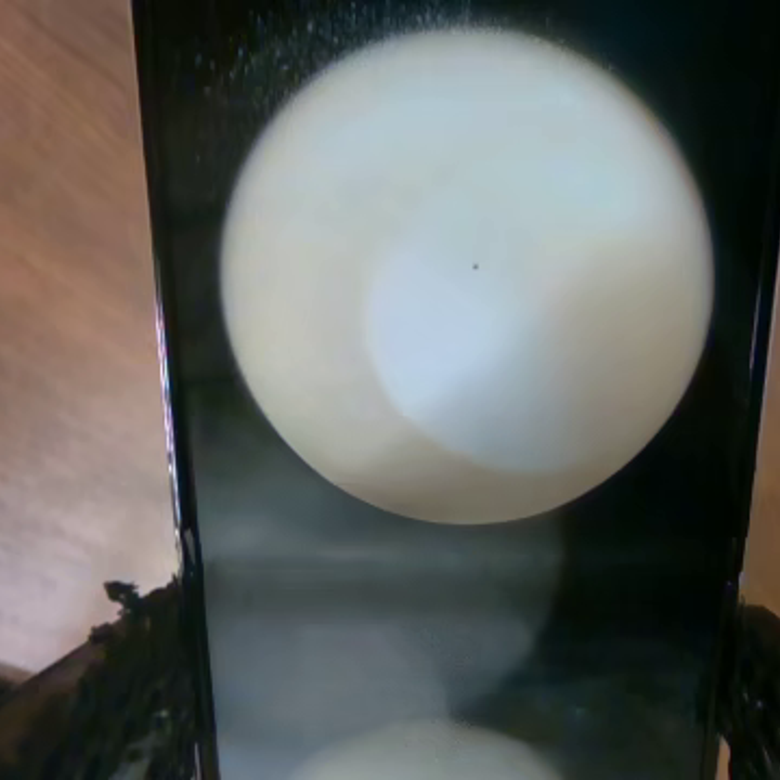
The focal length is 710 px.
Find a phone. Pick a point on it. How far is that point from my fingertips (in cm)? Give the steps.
Where the fingertips would meet: at (466, 640), depth ≈ 9.5 cm
Phone: at (499, 648), depth ≈ 8.9 cm
Forward = object depth - fingertip depth = 8.9 - 9.5 = -0.6 cm
Right of the fingertips ≈ 0.4 cm
Down from the fingertips ≈ -0.1 cm
Total distance = √(forward² + right² + down²) = √((-0.6)² + 0.4² + (-0.1)²) = 0.7 cm
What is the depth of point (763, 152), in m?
0.07
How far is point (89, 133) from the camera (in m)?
0.19
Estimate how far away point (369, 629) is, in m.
0.09
